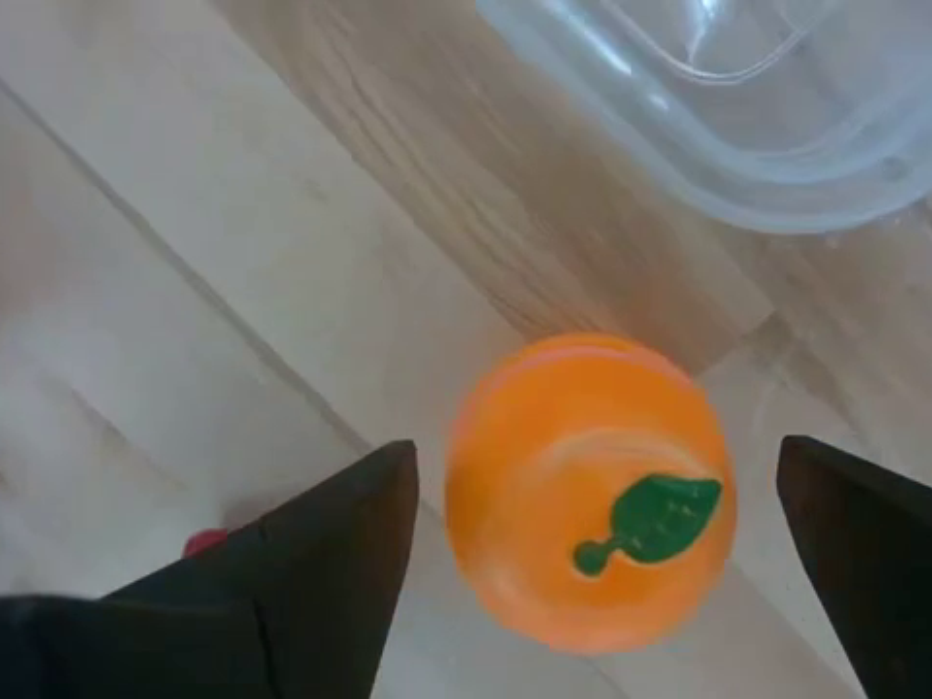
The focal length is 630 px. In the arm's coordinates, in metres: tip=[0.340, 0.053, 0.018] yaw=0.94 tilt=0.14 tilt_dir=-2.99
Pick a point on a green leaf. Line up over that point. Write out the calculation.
Green leaf: at (665, 505)
Spot straight below the gripper: (601, 461)
Gap right in the picture ≈ 0.010 m
Gap up in the picture ≈ 0.000 m
Picture right, in the arm's axes = (cos(yaw), sin(yaw)) = (cos(0.94), sin(0.94)) = (0.590, 0.808)
Picture up, in the arm's axes = (-sin(yaw), cos(yaw)) = (-0.808, 0.590)
Move = gap right × picture right + gap up × picture up = 0.010 × (0.590, 0.808) + 0.000 × (-0.808, 0.590) = (0.006, 0.008) m
Goal = tip + move = (0.340, 0.053) + (0.006, 0.008) = (0.346, 0.061) m
Length of the move = √(0.006² + 0.008²) = 0.010 m
Lined up already (within 0.02 m)? 0.010 < 0.02, so yes
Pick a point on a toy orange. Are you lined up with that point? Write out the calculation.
Toy orange: at (591, 488)
Spot straight below the gripper: (601, 461)
Gap right in the picture ≈ -0.001 m
Gap up in the picture ≈ 0.002 m
Picture right, in the arm's axes = (cos(yaw), sin(yaw)) = (cos(0.94), sin(0.94)) = (0.590, 0.808)
Picture up, in the arm's axes = (-sin(yaw), cos(yaw)) = (-0.808, 0.590)
Move = gap right × picture right + gap up × picture up = -0.001 × (0.590, 0.808) + 0.002 × (-0.808, 0.590) = (-0.002, 0.000) m
Goal = tip + move = (0.340, 0.053) + (-0.002, 0.000) = (0.338, 0.053) m
Length of the move = √((-0.002)² + 0.000²) = 0.002 m
Lined up (within 0.02 m)? 0.002 < 0.02, so yes
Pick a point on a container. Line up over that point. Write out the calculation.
Container: at (802, 109)
Spot straight below the gripper: (601, 461)
Gap right in the picture ≈ 0.037 m
Gap up in the picture ≈ 0.061 m
Picture right, in the arm's axes = (cos(yaw), sin(yaw)) = (cos(0.94), sin(0.94)) = (0.590, 0.808)
Picture up, in the arm's axes = (-sin(yaw), cos(yaw)) = (-0.808, 0.590)
Move = gap right × picture right + gap up × picture up = 0.037 × (0.590, 0.808) + 0.061 × (-0.808, 0.590) = (-0.027, 0.066) m
Goal = tip + move = (0.340, 0.053) + (-0.027, 0.066) = (0.313, 0.119) m
Length of the move = √((-0.027)² + 0.066²) = 0.071 m
Lined up already (within 0.02 m)? 0.071 ≥ 0.02, so no
